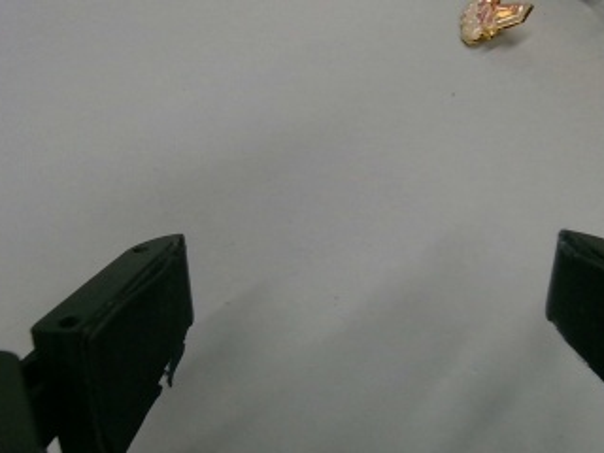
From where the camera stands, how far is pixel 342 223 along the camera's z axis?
5.41 inches

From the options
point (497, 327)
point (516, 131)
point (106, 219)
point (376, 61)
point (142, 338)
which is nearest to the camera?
point (142, 338)

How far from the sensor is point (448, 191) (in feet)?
0.473

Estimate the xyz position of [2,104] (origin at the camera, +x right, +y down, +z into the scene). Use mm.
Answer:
(-117, -48, 166)

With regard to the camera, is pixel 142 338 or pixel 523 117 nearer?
pixel 142 338

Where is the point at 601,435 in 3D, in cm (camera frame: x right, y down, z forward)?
(8.0, 5.6, 10.3)

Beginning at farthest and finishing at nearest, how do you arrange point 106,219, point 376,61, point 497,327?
1. point 376,61
2. point 106,219
3. point 497,327

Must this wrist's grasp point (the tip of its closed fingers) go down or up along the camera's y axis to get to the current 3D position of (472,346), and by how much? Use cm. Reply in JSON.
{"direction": "down", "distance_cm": 2.7}

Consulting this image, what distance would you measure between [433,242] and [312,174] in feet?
0.160

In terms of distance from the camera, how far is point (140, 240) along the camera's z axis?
0.135 m

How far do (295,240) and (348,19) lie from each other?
124 mm

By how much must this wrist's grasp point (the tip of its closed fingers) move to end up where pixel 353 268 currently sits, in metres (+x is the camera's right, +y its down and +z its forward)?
(0.000, 0.006, 0.016)

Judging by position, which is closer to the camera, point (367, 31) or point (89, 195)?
point (89, 195)

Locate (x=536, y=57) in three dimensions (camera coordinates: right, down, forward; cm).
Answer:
(11.0, -7.9, 18.4)

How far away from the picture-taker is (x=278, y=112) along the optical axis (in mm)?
164

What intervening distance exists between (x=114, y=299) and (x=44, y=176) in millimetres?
104

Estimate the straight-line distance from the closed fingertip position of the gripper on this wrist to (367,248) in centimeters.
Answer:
2.1

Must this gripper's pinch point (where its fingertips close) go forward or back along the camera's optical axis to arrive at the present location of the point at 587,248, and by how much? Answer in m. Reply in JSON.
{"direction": "back", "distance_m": 0.035}

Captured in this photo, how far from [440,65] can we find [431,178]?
0.066 m

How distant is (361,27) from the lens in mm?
194

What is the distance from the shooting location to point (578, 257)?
7.7 centimetres

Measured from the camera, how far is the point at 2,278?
128mm

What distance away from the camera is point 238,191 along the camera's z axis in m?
0.144

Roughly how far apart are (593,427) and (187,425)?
0.108 m

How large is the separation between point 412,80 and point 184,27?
0.108 metres

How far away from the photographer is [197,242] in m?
0.134
